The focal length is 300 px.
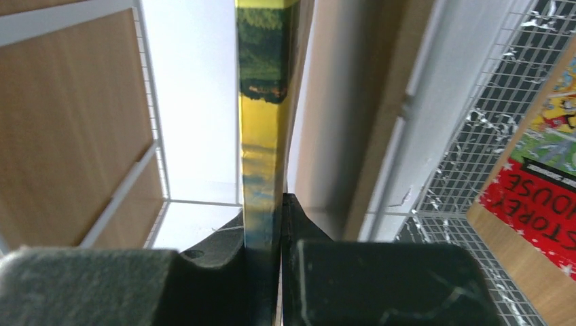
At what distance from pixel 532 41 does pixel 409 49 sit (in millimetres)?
331

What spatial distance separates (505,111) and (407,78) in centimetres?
33.9

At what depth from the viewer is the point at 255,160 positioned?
2.56 inches

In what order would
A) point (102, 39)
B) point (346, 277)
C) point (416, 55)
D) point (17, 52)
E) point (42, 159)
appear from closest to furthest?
1. point (346, 277)
2. point (416, 55)
3. point (17, 52)
4. point (42, 159)
5. point (102, 39)

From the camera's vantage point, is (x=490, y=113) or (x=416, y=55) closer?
(x=416, y=55)

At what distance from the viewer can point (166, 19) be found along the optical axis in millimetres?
255

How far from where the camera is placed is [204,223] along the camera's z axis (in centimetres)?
36.0

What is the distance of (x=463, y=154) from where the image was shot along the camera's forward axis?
16.56 inches

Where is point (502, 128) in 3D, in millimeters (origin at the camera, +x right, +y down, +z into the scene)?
(261, -46, 355)

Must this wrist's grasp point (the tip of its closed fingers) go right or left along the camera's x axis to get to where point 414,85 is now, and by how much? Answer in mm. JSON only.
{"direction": "right", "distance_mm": 49}

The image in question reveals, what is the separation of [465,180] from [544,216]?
0.189 metres

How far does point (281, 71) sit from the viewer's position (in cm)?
5.3

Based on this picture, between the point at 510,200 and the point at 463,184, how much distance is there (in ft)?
0.560

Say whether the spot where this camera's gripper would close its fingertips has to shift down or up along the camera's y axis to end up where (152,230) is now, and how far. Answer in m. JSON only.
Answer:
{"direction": "down", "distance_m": 0.055}

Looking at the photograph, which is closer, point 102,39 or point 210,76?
point 102,39

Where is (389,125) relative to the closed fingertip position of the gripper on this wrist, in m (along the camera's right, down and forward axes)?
(0.043, -0.032, -0.046)

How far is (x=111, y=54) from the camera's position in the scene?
212 mm

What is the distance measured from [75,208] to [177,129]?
0.153m

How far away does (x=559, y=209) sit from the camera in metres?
0.223

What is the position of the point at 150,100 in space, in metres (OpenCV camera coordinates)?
(-0.136, -0.064, 0.290)

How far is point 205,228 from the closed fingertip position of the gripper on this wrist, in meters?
0.231

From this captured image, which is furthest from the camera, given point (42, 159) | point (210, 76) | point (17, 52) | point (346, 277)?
point (210, 76)

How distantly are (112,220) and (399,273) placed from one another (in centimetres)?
25.1

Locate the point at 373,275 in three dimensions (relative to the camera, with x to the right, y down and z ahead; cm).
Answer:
(0.9, 1.2, 3.2)

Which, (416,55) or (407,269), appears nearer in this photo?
(407,269)

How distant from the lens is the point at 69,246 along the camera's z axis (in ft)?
0.594

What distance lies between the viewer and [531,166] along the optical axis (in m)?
0.242
